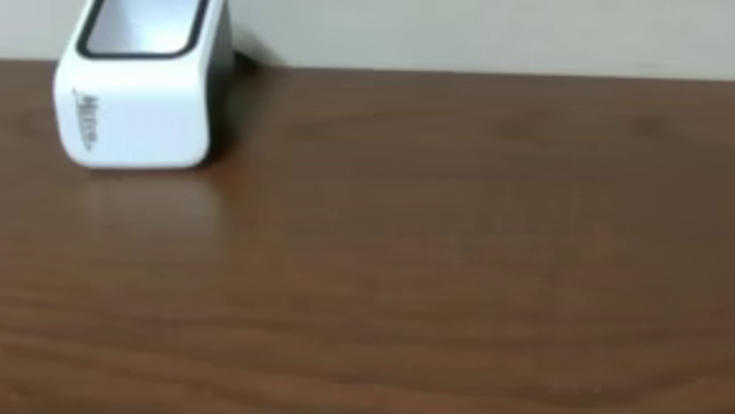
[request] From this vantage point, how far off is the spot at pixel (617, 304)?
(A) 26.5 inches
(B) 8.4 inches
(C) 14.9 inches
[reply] C
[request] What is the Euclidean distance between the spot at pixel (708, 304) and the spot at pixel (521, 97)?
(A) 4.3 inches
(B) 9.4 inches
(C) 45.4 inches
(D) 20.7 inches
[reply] B
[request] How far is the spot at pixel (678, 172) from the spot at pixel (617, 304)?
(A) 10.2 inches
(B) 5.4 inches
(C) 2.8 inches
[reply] B
